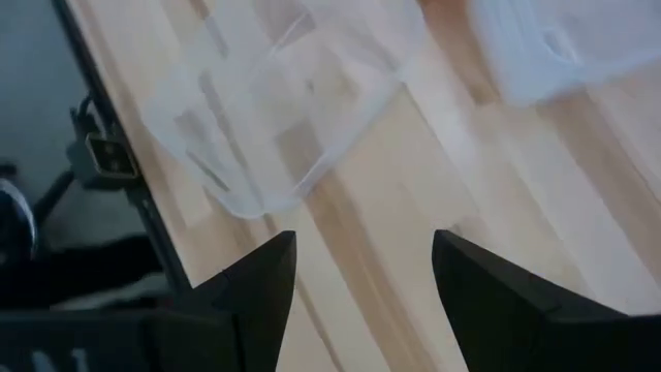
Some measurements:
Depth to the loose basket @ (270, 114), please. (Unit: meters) 0.329 m.
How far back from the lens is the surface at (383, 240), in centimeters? 30.1 cm.
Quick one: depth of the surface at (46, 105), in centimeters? 37.7 cm.
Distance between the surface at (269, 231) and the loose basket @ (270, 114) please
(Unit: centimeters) 11.3 cm.
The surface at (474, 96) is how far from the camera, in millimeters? 296 mm.
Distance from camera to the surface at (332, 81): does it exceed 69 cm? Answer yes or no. No.
